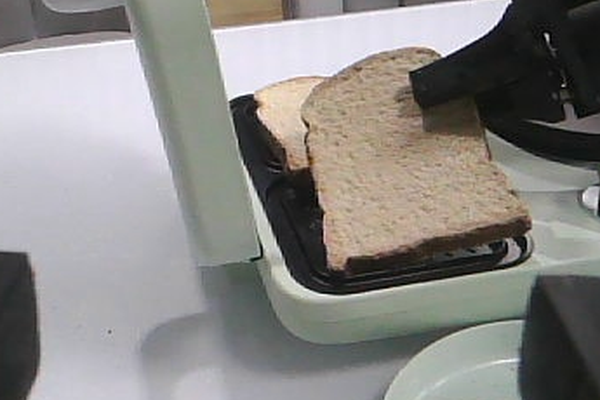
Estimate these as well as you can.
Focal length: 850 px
Estimate how far from the lens the slice at 411,186 is. Use centimetres. -> 46.1
What's the grasp width for the slice at 411,186 in centimetres? -> 9.7
